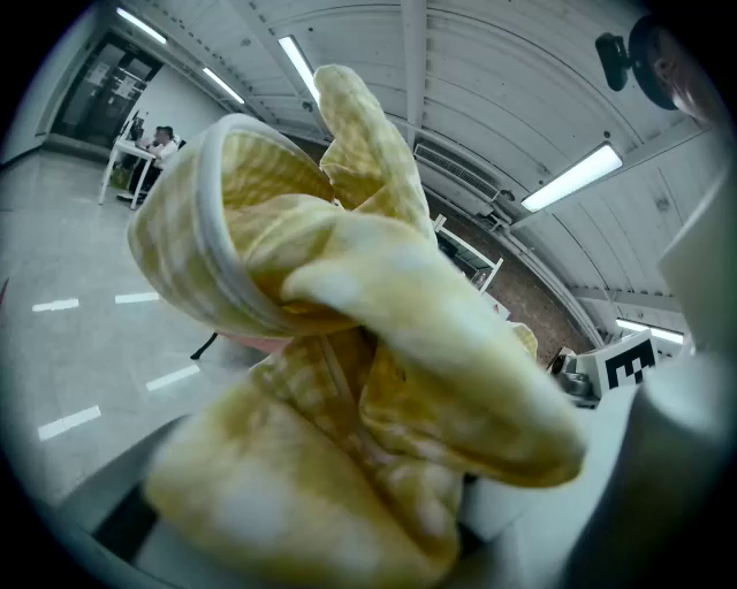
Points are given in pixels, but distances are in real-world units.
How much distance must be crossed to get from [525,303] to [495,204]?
1.832 metres

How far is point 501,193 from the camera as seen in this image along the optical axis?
156.2 centimetres

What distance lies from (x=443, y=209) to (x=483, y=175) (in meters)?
0.914

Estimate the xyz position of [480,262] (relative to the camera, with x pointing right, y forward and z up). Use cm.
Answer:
(157.0, 221.3, 42.9)

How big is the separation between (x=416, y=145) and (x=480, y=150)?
88.1cm

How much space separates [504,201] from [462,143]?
1.072 m

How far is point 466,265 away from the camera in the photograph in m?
2.683

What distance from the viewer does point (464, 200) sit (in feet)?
7.511

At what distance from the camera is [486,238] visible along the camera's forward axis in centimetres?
260.2

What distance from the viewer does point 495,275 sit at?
2.602 m

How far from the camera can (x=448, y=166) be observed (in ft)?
6.316

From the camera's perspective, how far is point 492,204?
2074mm

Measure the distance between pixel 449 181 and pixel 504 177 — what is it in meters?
0.761

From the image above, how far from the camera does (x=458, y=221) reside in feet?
8.710

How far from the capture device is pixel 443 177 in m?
2.125

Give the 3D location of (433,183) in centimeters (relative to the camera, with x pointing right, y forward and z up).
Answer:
(100.9, 241.6, 174.9)

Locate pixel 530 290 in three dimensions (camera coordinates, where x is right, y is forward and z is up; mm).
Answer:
(2921, 2517, 46)
